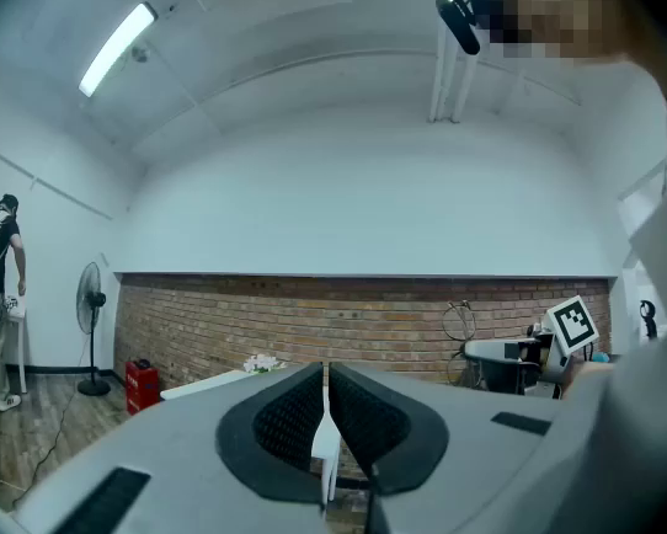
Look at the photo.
Quick one: depth of the spot at pixel (244, 338)? Answer in cm. Reply in plain English.
Its depth is about 115.1 cm.
distance from camera to the spot at pixel (363, 348)? Answer in cm. Reply in plain English.
It's 103.4 cm away.
What depth would a depth sensor at the camera report for the spot at pixel (262, 112)? Answer in cm. Reply in plain English.
151.2 cm or so.
what's the real distance the spot at pixel (417, 245) to the spot at pixel (244, 338)
Answer in cm. Reply in plain English.
I get 127.2 cm.
camera to the spot at pixel (172, 233) longer than camera to the spot at pixel (417, 245)? Answer yes or no.
yes
From this vantage point, how far off is the spot at pixel (480, 290)? Answer in cm. Reply in plain English.
It's roughly 101.4 cm from the lens.
